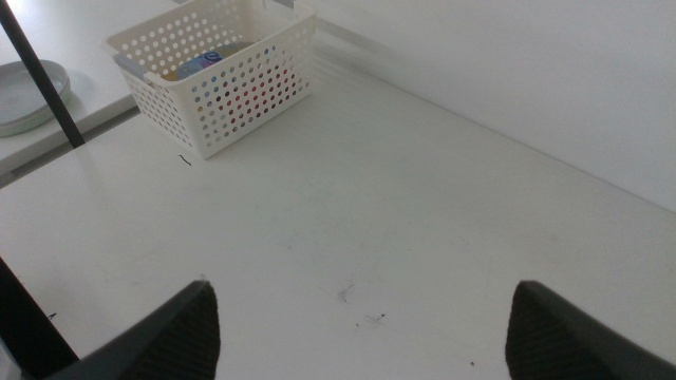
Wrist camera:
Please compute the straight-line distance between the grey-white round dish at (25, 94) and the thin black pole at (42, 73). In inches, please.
8.1 inches
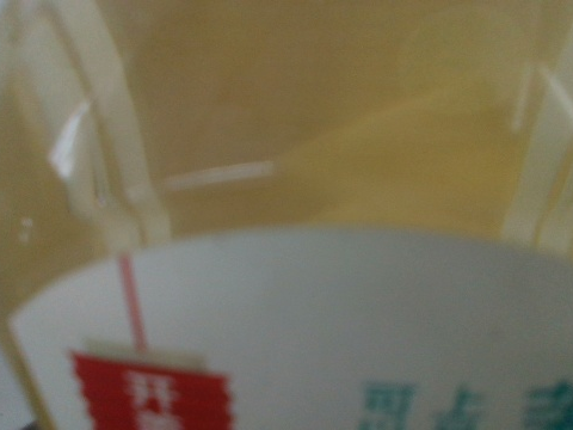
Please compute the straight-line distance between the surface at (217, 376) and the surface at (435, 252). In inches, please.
2.6 inches
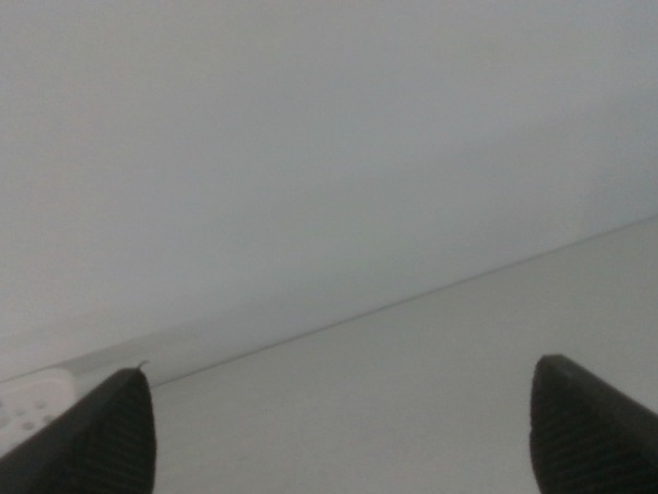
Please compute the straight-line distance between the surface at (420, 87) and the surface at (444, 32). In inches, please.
1.9 inches
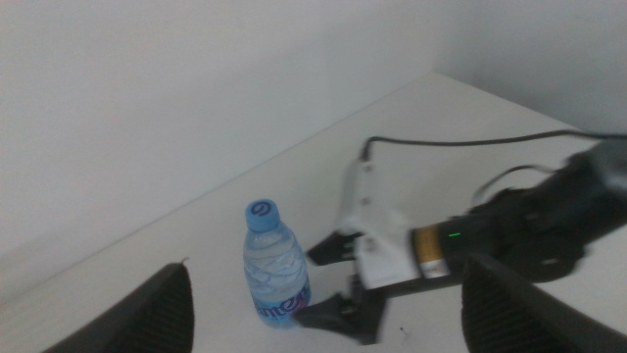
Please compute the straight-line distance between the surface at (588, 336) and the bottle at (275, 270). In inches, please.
14.9 inches
